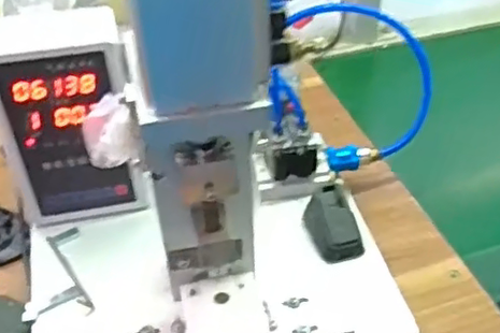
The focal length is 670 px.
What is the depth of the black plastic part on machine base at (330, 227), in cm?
60.7
